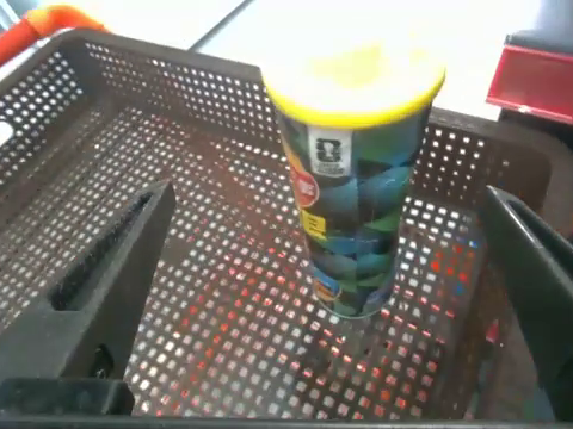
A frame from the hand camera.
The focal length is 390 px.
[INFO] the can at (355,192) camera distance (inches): 6.5
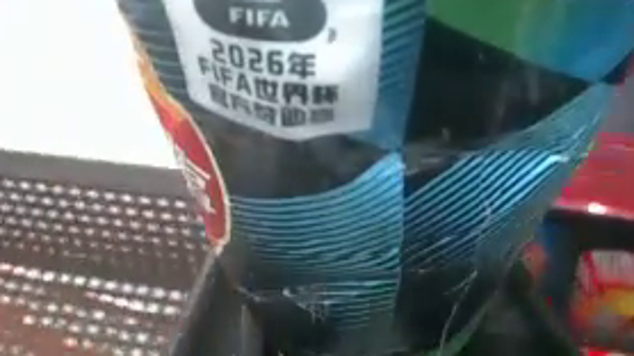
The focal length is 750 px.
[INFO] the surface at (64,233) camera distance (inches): 17.8
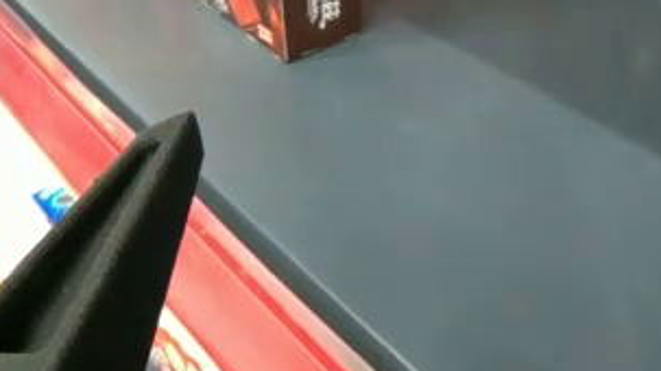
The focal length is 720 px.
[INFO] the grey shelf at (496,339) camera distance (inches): 7.7
